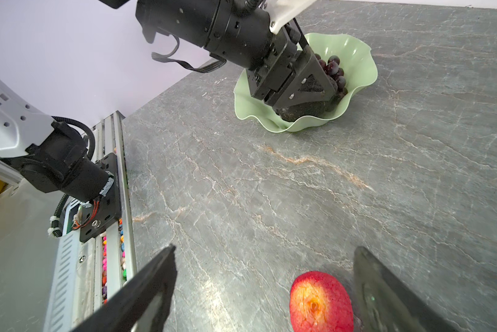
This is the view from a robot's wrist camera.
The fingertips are one hundred fifty millimetres off the table.
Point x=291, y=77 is one hundred twenty-nine millimetres above the table.
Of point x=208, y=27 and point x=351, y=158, point x=351, y=158 is lower.
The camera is two hundred forty-eight millimetres above the table.
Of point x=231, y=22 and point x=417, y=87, point x=231, y=22 is higher.
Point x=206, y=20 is two hundred two millimetres above the table.
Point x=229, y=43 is one hundred seventy-eight millimetres above the table.
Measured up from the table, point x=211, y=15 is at two hundred three millimetres.
